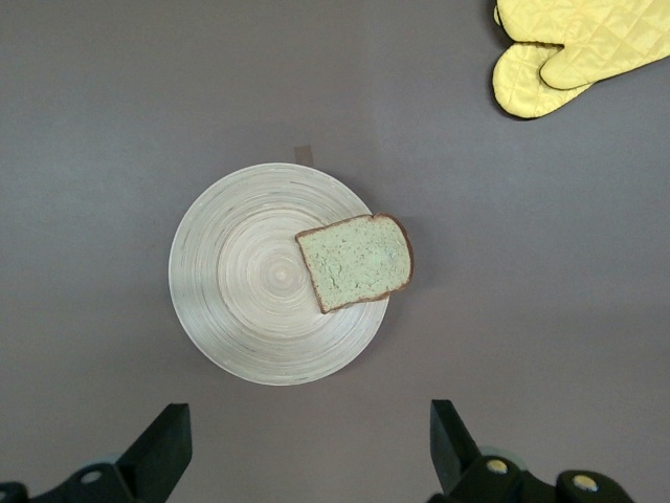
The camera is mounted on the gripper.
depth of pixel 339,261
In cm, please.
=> 53.1
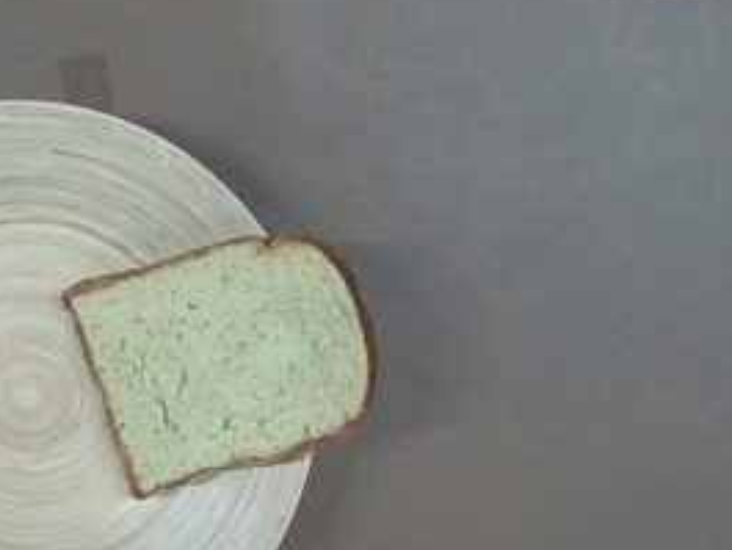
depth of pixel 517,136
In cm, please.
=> 58.3
